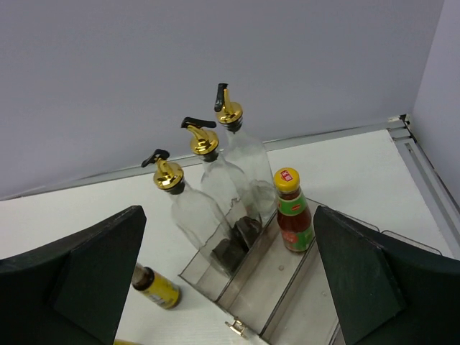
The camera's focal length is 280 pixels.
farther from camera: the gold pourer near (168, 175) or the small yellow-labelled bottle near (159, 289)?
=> small yellow-labelled bottle
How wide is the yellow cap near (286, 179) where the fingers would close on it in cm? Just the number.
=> 3.1
